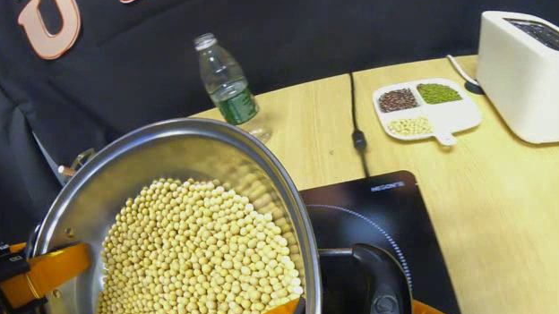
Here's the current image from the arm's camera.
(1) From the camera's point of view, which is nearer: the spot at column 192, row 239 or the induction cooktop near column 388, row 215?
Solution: the spot at column 192, row 239
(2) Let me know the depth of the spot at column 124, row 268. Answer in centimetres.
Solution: 20.3 centimetres
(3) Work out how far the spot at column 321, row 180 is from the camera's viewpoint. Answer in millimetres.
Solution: 351 millimetres
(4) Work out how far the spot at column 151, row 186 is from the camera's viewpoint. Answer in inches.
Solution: 9.7 inches
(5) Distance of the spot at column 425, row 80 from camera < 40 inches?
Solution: yes
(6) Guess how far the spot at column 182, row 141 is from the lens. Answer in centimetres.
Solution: 21.9 centimetres
